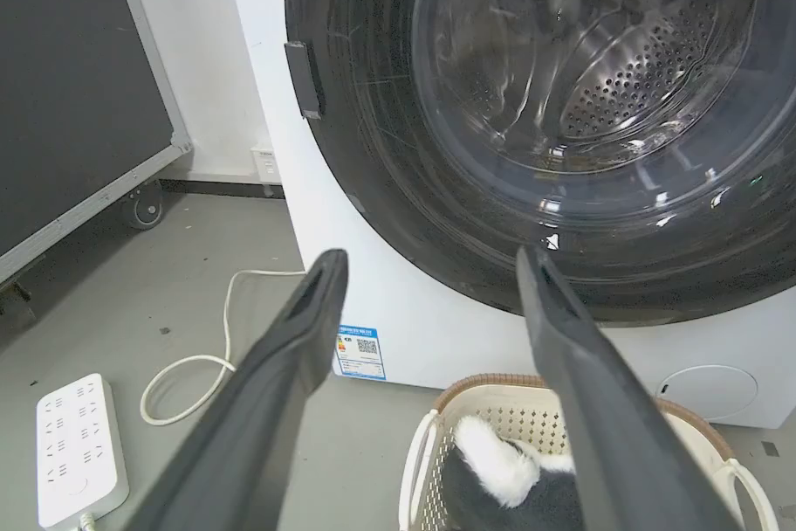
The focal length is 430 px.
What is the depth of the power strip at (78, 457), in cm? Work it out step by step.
Real span ≈ 11.2 cm
Endpoints: (38, 465), (120, 450)
Apparent span = √((120 - 38)² + (465 - 450)²) = 83 px
Depth = focal length · real span / apparent span = 430 · 11.2 / 83 = 58.0 cm
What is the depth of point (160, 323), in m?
0.80
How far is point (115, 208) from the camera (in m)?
1.07
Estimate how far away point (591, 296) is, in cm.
40.3
